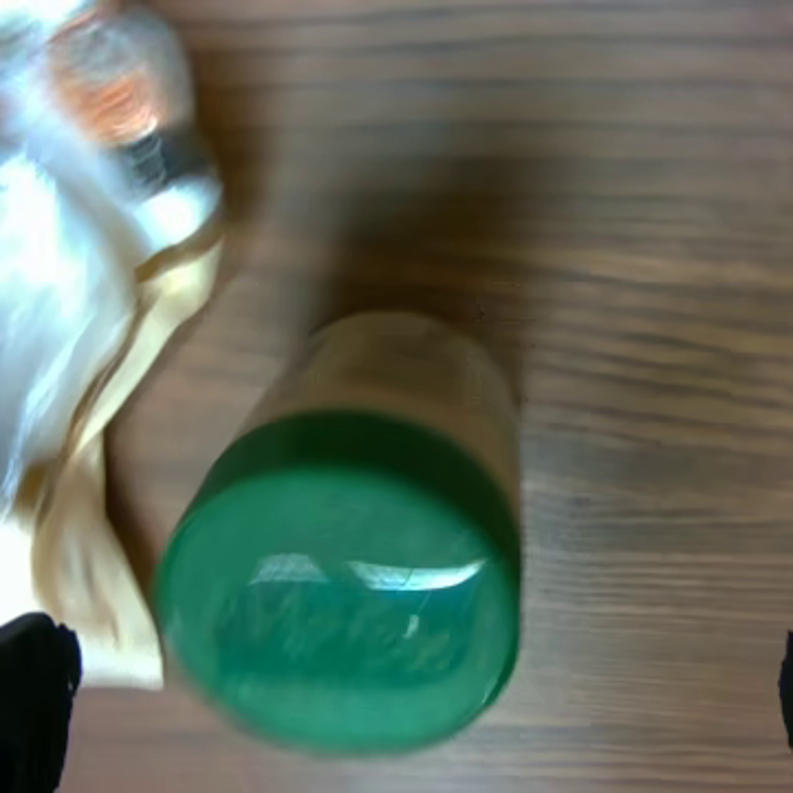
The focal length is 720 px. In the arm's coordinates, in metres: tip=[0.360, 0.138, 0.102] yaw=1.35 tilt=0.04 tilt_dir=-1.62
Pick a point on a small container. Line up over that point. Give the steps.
Small container: at (340, 576)
Going straight down, the gripper lands at: (446, 595)
Error right in the image ≈ -0.016 m
Error up in the image ≈ 0.002 m
Image right, in the arm's axes = (cos(yaw), sin(yaw)) = (cos(1.35), sin(1.35)) = (0.219, 0.976)
Image up, in the arm's axes = (-sin(yaw), cos(yaw)) = (-0.976, 0.219)
Move = error right * image right + error up * image up = -0.016 * (0.219, 0.976) + 0.002 * (-0.976, 0.219) = (-0.005, -0.015) m
Target = tip + move = (0.360, 0.138) + (-0.005, -0.015) = (0.355, 0.123) m
Distance to move = sqrt((-0.005)^2 + (-0.015)^2) = 0.016 m
Lined up already (within 0.02 m)? 0.016 < 0.02, so yes
